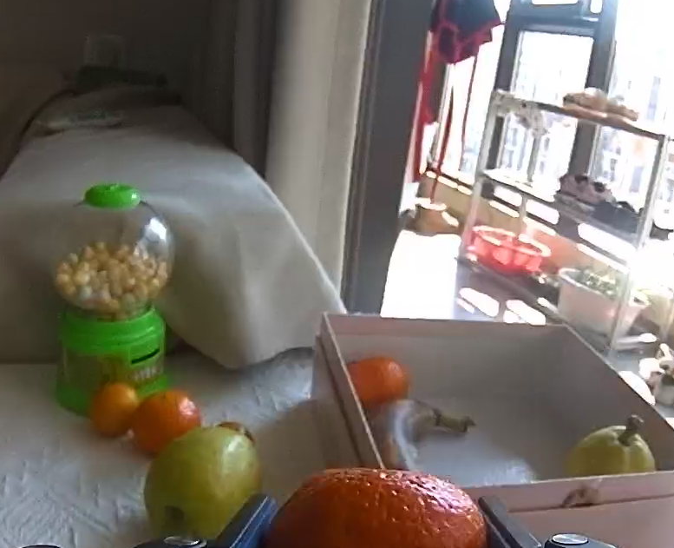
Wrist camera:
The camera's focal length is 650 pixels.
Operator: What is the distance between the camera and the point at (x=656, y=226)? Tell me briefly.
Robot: The distance between the lens and the point at (x=656, y=226) is 6.4ft.
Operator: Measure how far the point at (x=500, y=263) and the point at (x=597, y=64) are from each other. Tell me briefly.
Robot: The 3D distance between the point at (x=500, y=263) and the point at (x=597, y=64) comes to 3.2ft.
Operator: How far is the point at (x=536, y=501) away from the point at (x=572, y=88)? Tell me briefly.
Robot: The direct distance between the point at (x=536, y=501) and the point at (x=572, y=88) works out to 9.0ft.
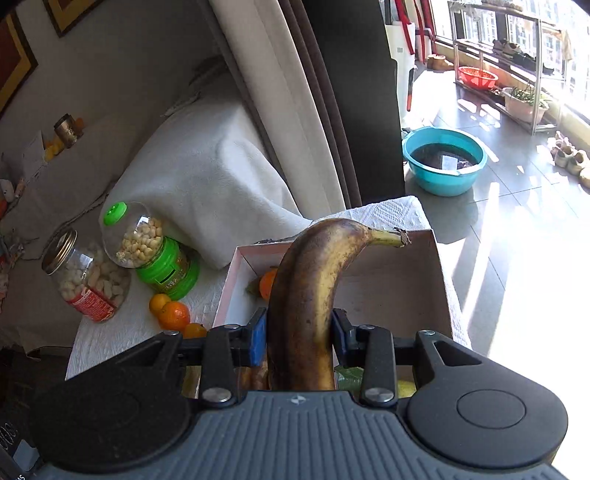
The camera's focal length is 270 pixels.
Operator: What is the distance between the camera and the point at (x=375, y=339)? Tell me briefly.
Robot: The distance between the lens and the point at (x=375, y=339) is 0.3ft.
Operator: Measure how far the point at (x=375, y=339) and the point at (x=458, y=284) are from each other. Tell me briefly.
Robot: The 3D distance between the point at (x=375, y=339) and the point at (x=458, y=284) comes to 2.8ft.
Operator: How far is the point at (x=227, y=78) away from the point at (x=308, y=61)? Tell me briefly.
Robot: The direct distance between the point at (x=227, y=78) and the point at (x=308, y=61) works out to 1.1ft.
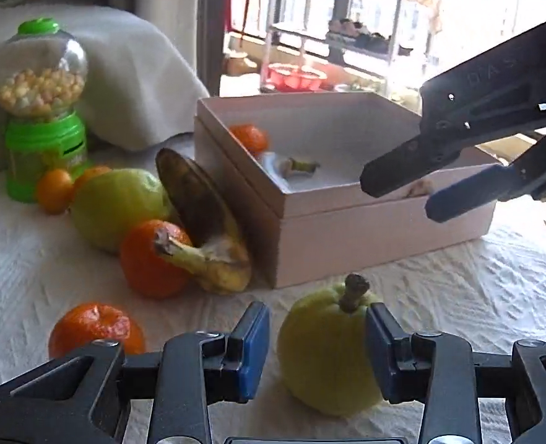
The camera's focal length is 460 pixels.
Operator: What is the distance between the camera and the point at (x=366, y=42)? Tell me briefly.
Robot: The distance between the lens and the point at (x=366, y=42) is 6.6ft.
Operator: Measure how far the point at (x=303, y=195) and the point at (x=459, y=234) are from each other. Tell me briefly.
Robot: The 3D distance between the point at (x=303, y=195) and the point at (x=459, y=234) comes to 0.5ft.
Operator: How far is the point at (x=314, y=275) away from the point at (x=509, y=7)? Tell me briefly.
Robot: The direct distance between the point at (x=314, y=275) and the point at (x=509, y=7) works out to 7.5ft.
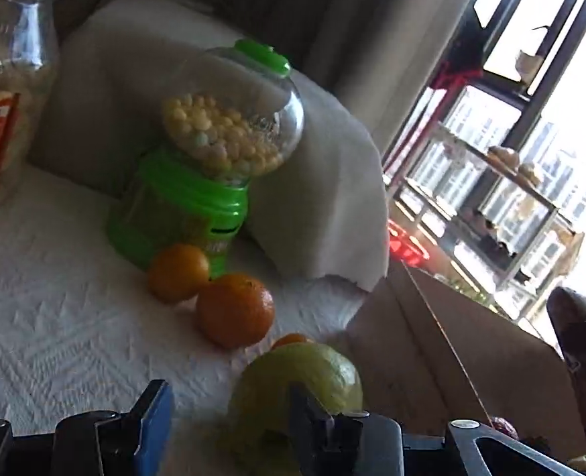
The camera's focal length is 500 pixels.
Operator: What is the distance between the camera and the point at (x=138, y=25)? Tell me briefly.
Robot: The distance between the lens and the point at (x=138, y=25) is 1.0ft.
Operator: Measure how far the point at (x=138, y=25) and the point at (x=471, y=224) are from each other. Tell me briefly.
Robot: The 3D distance between the point at (x=138, y=25) and the point at (x=471, y=224) comes to 6.7ft.
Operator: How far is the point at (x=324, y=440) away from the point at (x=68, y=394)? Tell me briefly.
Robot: The direct distance between the point at (x=324, y=440) and the point at (x=68, y=394) works out to 0.4ft.
